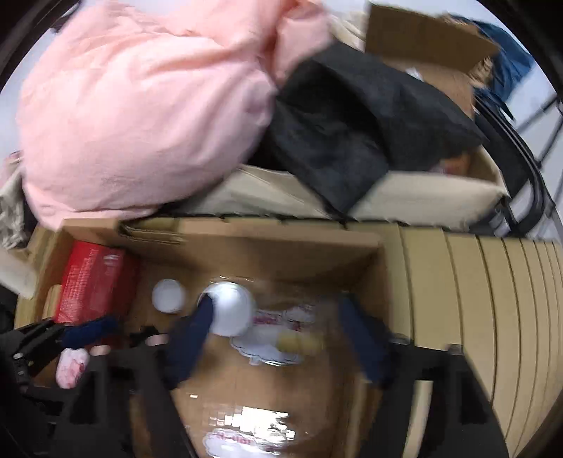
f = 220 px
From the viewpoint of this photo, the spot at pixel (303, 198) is 8in away.
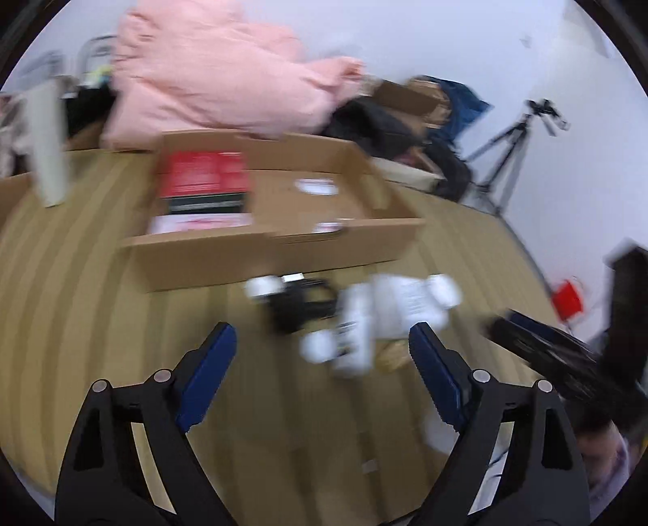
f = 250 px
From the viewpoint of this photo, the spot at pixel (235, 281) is 9in away.
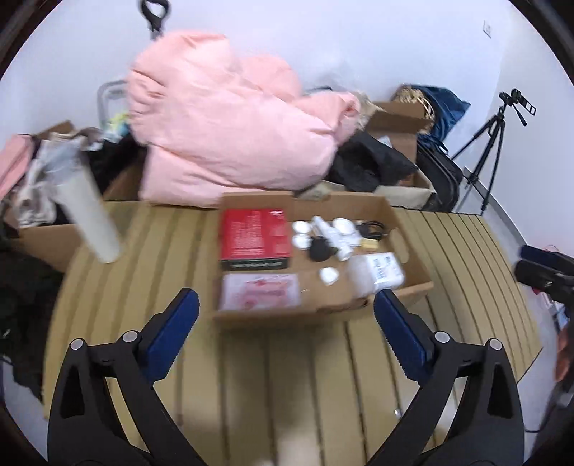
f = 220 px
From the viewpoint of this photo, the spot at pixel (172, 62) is 14in away.
